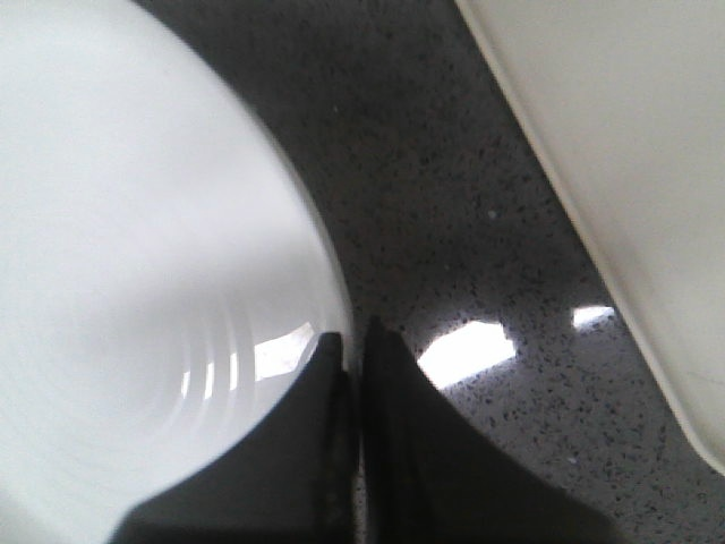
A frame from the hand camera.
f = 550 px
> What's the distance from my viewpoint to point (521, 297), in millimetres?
Its depth is about 205 millimetres.
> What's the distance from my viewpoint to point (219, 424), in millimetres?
Its depth is about 166 millimetres.
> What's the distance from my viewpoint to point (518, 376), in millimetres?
Its depth is about 207 millimetres.
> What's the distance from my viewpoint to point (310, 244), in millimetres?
Its depth is about 157 millimetres.
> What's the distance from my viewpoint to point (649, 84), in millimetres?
Its depth is about 185 millimetres.
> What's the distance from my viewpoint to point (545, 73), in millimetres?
Its depth is about 193 millimetres.
